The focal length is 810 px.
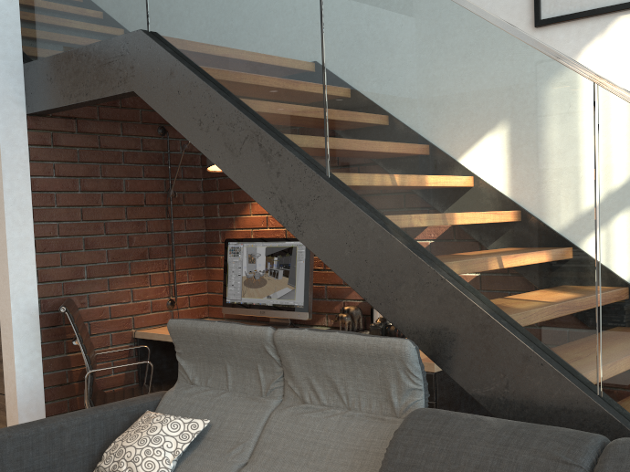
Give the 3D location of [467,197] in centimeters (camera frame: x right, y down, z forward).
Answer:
(50, -13, 268)

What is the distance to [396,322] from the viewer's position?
2836mm

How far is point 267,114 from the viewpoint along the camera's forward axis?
328cm

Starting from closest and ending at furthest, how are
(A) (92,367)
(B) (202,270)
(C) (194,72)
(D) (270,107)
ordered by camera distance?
1. (D) (270,107)
2. (C) (194,72)
3. (A) (92,367)
4. (B) (202,270)

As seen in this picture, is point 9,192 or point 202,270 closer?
point 9,192

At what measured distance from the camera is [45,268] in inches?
178

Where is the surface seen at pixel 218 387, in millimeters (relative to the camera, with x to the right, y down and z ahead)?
(-396, 624, 3315)

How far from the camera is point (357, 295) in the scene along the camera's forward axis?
14.8 feet

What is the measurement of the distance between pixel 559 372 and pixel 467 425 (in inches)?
12.8

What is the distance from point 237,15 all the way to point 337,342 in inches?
56.8

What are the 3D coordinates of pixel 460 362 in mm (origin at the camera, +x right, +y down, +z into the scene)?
(485, 422, 2666)

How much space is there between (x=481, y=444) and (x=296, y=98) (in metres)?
1.53

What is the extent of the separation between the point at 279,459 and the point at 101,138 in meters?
2.62

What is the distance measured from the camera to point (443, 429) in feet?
7.99

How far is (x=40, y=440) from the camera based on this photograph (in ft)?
9.98

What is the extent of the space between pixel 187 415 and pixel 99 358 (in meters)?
1.64

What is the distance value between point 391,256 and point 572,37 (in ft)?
4.94

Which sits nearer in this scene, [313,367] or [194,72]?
[313,367]

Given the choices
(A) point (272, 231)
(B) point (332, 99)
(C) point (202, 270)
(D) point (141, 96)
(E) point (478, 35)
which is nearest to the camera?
(E) point (478, 35)

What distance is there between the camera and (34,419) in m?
4.43

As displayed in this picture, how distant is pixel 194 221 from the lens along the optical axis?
5289 mm

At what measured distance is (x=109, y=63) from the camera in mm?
3912

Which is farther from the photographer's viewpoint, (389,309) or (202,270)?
(202,270)
